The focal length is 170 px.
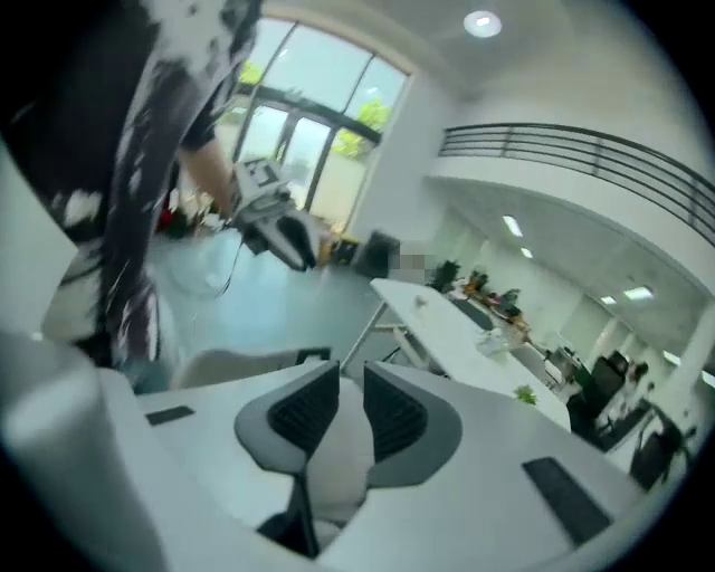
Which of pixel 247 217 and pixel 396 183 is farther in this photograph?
pixel 396 183

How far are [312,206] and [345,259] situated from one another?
1.379 metres

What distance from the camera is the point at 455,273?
5244 millimetres

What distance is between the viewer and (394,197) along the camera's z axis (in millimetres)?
3590

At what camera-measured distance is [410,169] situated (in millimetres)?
3316

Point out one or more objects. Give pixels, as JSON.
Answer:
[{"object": "chair", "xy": [240, 363]}]

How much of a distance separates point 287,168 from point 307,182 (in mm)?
495

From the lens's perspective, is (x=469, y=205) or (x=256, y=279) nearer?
(x=256, y=279)

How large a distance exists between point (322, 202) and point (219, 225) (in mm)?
2122

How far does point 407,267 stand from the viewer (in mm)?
3622

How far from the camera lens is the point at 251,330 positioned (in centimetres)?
125.8

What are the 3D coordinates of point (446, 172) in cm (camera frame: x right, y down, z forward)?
(189.1, -227.2, 290.8)

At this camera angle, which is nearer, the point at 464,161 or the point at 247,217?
the point at 247,217

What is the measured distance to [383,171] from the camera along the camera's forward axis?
3.194m

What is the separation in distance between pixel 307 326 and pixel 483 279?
714.7 cm

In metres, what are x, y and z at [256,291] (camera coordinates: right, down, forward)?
(-1.104, 0.108, 1.715)

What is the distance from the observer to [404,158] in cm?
314.0

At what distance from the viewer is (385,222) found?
3.881 meters
